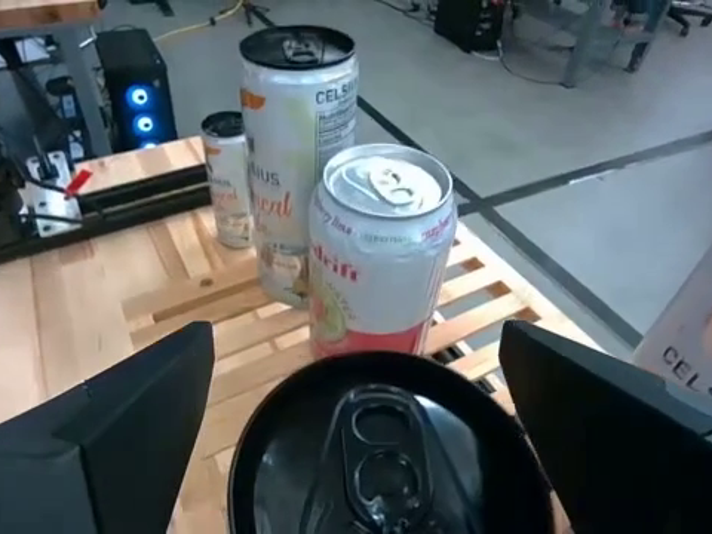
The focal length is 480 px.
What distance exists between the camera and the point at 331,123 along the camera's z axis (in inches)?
8.84

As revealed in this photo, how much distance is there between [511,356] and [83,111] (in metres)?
1.700

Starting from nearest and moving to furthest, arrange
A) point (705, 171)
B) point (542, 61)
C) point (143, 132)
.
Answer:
1. point (143, 132)
2. point (705, 171)
3. point (542, 61)

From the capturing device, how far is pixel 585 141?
2.530 metres

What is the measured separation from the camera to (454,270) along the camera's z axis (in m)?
0.348

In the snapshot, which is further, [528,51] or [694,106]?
[528,51]

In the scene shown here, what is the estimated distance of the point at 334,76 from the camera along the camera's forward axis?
211 millimetres

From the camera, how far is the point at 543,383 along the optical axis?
0.093 m

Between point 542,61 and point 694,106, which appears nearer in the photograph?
point 694,106

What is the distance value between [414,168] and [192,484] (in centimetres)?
18.1

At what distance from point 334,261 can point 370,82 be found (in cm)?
293.2

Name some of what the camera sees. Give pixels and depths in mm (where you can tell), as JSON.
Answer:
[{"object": "pink can", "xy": [386, 254], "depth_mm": 193}, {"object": "tall white can", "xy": [294, 149], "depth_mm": 226}, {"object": "dark-topped can", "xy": [368, 444]}]

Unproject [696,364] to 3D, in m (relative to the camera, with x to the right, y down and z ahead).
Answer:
(0.115, 0.033, 0.170)

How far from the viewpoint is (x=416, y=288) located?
0.207 m

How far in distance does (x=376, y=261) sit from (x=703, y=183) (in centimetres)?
265.8

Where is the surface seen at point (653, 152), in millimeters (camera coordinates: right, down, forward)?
(1477, -574, 2486)

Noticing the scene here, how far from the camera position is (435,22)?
11.582ft

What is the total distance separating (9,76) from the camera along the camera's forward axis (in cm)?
224.9
